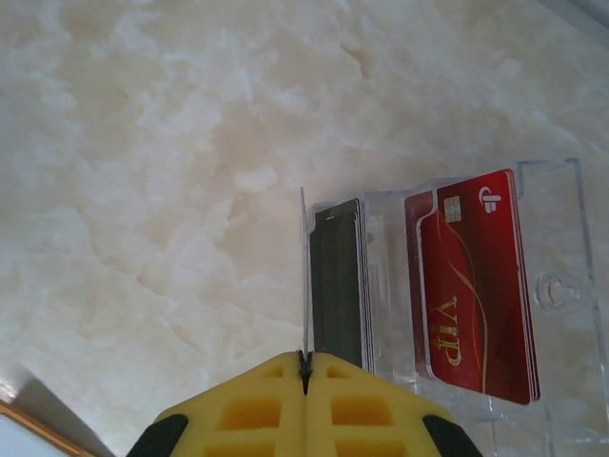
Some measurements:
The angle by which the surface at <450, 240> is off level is 61°.
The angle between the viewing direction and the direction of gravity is 8°.
